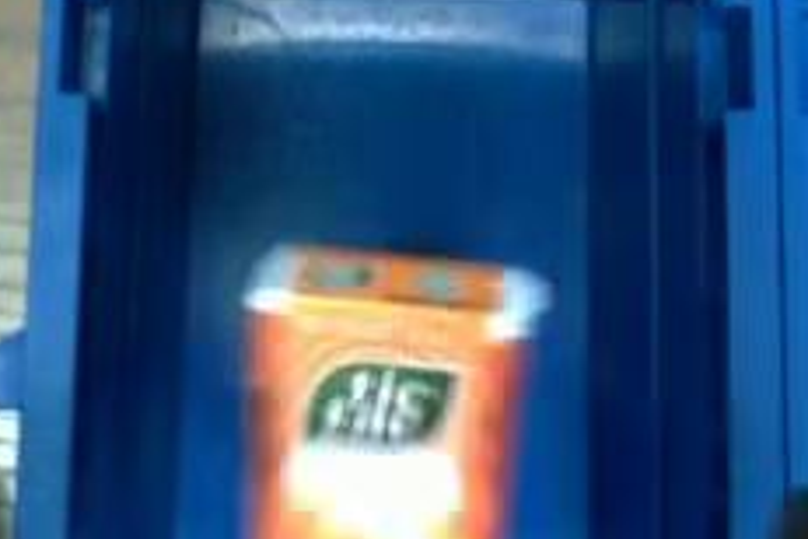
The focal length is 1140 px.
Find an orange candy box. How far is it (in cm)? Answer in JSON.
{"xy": [390, 484], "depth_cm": 17.6}
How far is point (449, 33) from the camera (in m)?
0.23
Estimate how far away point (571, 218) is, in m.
0.23
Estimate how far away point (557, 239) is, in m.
0.23
